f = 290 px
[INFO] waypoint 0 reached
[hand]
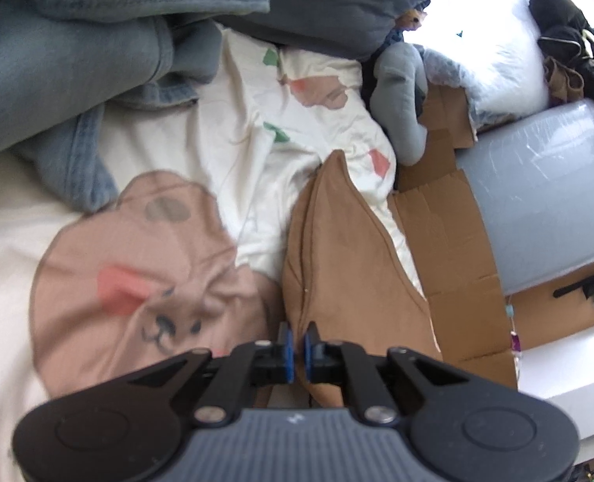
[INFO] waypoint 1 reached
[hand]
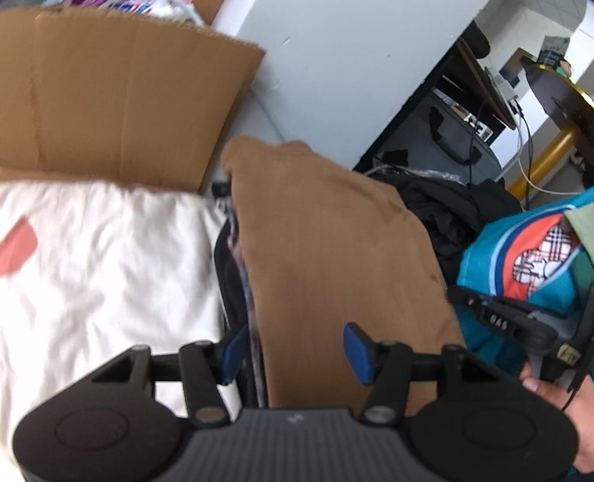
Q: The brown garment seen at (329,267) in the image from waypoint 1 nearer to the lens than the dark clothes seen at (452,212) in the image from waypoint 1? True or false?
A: True.
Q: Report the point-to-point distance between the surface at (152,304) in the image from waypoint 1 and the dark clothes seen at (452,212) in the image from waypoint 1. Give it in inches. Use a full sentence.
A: As the crow flies, the surface at (152,304) in the image from waypoint 1 to the dark clothes seen at (452,212) in the image from waypoint 1 is 15.3 inches.
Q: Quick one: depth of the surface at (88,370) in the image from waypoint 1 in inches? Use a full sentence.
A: Measured from the camera, the surface at (88,370) in the image from waypoint 1 is 6.3 inches away.
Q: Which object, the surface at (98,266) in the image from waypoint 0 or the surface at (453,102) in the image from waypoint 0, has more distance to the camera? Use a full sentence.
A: Depth comparison of the surface at (98,266) in the image from waypoint 0 and the surface at (453,102) in the image from waypoint 0: the farther is the surface at (453,102) in the image from waypoint 0.
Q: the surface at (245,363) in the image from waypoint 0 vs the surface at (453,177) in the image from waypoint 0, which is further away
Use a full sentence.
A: Of the surface at (245,363) in the image from waypoint 0 and the surface at (453,177) in the image from waypoint 0, the more distant from the viewpoint is the surface at (453,177) in the image from waypoint 0.
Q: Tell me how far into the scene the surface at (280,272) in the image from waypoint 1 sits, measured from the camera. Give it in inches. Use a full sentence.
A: The camera is separated from the surface at (280,272) in the image from waypoint 1 by 6.9 inches.
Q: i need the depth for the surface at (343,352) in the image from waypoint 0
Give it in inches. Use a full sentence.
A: Measured from the camera, the surface at (343,352) in the image from waypoint 0 is 3.7 inches away.
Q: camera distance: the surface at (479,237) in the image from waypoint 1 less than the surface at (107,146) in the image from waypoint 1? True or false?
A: False.
